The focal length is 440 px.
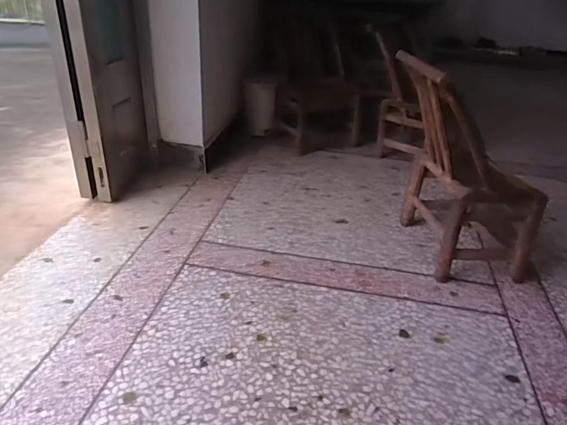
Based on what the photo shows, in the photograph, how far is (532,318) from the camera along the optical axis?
127.1cm

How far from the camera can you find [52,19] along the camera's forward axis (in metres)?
1.442

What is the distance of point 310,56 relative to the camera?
2276mm

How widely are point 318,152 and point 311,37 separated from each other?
0.594 metres

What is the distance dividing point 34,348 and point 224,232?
0.687 m

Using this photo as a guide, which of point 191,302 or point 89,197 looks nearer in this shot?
point 191,302

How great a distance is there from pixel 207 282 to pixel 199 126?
2.790 ft

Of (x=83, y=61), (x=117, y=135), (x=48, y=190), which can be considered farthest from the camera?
(x=48, y=190)

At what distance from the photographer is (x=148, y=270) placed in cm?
137.4

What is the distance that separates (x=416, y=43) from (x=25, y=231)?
1845 millimetres

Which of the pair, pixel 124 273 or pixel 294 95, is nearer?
pixel 124 273

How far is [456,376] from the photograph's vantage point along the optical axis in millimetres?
1078

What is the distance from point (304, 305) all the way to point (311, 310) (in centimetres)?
2.6

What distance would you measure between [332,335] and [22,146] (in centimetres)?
205.6

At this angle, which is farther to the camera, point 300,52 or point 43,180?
point 300,52

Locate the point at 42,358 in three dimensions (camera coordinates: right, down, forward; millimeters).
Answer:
(-576, 349, 1053)

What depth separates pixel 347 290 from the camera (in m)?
1.348

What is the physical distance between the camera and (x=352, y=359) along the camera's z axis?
3.628ft

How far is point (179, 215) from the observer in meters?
1.657

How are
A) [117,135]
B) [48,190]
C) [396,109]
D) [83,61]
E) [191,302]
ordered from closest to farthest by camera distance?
[191,302]
[83,61]
[117,135]
[48,190]
[396,109]

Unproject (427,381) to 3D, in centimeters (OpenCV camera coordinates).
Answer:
(34.8, 40.8, 106.1)

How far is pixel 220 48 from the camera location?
1.935m

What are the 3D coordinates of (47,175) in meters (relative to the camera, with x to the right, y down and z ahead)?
(-1.103, -0.171, 2.053)
